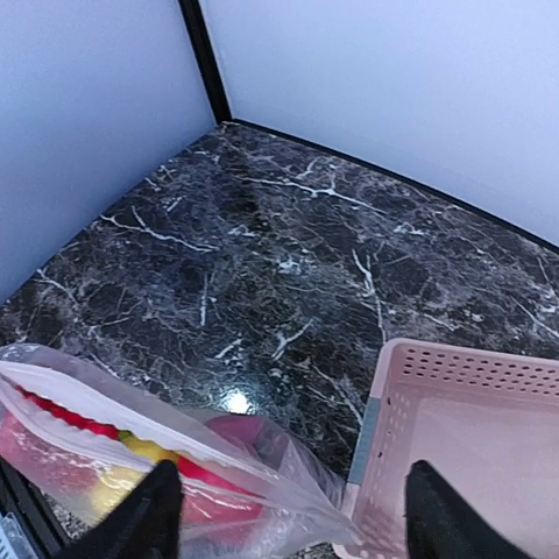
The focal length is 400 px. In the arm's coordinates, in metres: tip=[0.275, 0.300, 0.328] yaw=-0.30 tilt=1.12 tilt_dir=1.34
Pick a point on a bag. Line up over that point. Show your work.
Bag: pixel (100, 433)
Where the gripper would land: (338, 529)
Error right in the image ≈ -0.083 m
Error up in the image ≈ 0.020 m
Image right, in the arm's axes = (cos(yaw), sin(yaw)) = (cos(-0.30), sin(-0.30)) = (0.955, -0.296)
Image up, in the arm's axes = (-sin(yaw), cos(yaw)) = (0.296, 0.955)
Move = error right × image right + error up × image up = -0.083 × (0.955, -0.296) + 0.020 × (0.296, 0.955) = (-0.073, 0.044) m
Goal = tip + move = (0.275, 0.300) + (-0.073, 0.044) = (0.202, 0.344) m
Distance to move = √((-0.073)² + 0.044²) = 0.085 m
Lined up before moving (within 0.02 m)? 0.085 ≥ 0.02, so no
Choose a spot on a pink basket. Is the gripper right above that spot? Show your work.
Pink basket: pixel (530, 436)
Where the gripper would land: (338, 529)
Error right in the image ≈ 0.216 m
Error up in the image ≈ 0.072 m
Image right, in the arm's axes = (cos(yaw), sin(yaw)) = (cos(-0.30), sin(-0.30)) = (0.955, -0.296)
Image up, in the arm's axes = (-sin(yaw), cos(yaw)) = (0.296, 0.955)
Move = error right × image right + error up × image up = 0.216 × (0.955, -0.296) + 0.072 × (0.296, 0.955) = (0.228, 0.005) m
Goal = tip + move = (0.275, 0.300) + (0.228, 0.005) = (0.503, 0.305) m
Distance to move = √(0.228² + 0.005²) = 0.228 m
Lined up (within 0.02 m)? 0.228 ≥ 0.02, so no
